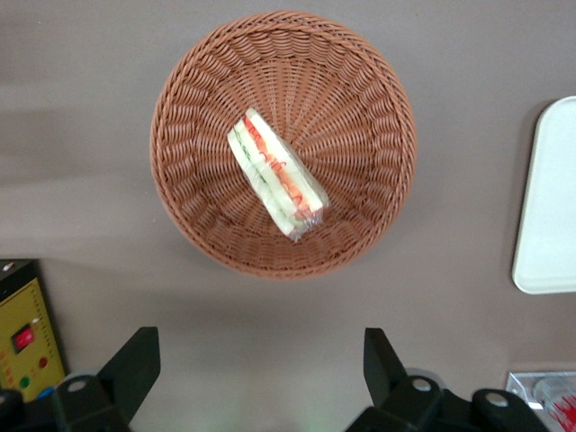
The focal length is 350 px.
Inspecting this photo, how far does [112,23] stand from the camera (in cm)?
38.6

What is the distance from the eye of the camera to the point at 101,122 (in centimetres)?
42.0

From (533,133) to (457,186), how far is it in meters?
0.107

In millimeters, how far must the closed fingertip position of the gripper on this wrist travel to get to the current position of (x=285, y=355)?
407

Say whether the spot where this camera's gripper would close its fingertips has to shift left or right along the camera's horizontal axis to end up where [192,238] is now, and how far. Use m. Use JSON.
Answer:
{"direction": "left", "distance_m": 0.105}

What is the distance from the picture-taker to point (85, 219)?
46.1 cm

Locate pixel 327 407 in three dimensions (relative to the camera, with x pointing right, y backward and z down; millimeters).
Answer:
(61, -573, 308)

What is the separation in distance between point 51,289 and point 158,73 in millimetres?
342

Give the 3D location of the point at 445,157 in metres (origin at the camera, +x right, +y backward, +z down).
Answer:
(0.195, -0.438, -0.079)

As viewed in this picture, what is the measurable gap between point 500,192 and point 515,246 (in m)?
0.085

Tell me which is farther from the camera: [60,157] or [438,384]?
[60,157]

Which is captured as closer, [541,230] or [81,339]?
[541,230]

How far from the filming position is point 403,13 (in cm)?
38.5

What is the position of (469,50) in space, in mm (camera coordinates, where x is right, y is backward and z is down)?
(205, -397, -195)

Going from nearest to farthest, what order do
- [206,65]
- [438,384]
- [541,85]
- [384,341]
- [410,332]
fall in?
[438,384], [384,341], [206,65], [541,85], [410,332]

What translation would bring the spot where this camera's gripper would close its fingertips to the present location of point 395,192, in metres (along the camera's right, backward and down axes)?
(0.130, -0.229, -0.085)

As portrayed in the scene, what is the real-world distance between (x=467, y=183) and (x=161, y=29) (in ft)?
1.354

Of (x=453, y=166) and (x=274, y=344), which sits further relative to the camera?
(x=274, y=344)

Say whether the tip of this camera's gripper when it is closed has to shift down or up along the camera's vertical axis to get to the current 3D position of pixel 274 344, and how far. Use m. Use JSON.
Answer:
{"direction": "down", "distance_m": 0.136}

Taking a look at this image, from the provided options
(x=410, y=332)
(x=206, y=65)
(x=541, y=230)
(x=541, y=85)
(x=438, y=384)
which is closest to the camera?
(x=438, y=384)

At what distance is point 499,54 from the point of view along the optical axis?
15.70 inches

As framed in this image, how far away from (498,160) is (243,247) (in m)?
0.340

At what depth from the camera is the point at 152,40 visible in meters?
0.391

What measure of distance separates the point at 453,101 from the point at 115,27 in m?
0.398

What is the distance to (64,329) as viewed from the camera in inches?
20.47

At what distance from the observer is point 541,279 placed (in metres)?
0.495

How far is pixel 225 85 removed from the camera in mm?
396
